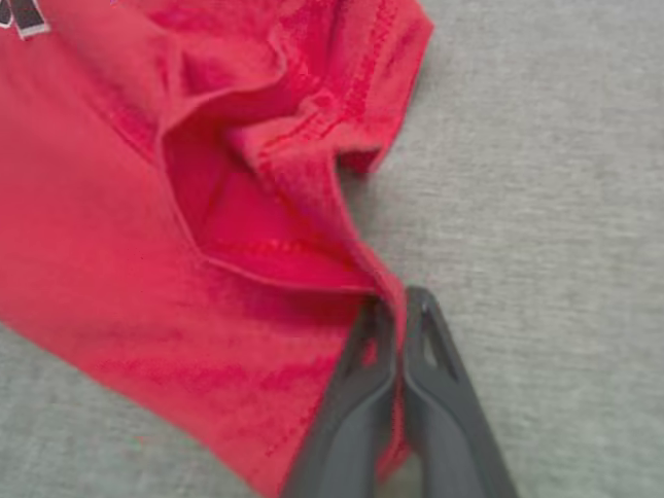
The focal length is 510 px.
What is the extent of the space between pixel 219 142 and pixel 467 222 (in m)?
0.069

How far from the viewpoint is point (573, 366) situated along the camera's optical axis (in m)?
0.088

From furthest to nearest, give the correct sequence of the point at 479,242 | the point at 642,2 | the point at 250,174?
the point at 642,2, the point at 250,174, the point at 479,242

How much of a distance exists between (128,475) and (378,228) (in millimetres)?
71

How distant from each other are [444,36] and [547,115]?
4.9cm

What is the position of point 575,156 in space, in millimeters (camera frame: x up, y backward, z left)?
(23, -118, -60)

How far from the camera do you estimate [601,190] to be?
11.1 centimetres

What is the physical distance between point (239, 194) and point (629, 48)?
0.121m

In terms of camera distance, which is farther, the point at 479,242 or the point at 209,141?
the point at 209,141

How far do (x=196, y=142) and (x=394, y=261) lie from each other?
62 millimetres

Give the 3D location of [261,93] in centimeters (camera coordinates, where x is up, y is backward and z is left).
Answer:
(4.2, -13.9, 1.8)

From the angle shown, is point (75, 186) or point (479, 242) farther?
point (75, 186)

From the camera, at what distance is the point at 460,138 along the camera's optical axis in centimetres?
12.9

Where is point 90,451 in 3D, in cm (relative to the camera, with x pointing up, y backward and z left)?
(-3.9, -10.1, 4.6)

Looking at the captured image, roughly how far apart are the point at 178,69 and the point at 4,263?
0.068 meters

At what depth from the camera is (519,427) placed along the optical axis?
8.5cm

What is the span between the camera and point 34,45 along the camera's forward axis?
0.178m

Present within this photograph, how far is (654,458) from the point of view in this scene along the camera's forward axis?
0.076 meters

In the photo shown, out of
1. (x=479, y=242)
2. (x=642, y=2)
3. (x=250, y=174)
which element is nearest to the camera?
(x=479, y=242)

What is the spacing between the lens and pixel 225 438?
0.097 meters

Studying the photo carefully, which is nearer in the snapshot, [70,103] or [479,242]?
[479,242]

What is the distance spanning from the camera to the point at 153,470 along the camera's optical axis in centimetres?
9.6

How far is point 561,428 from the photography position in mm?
83
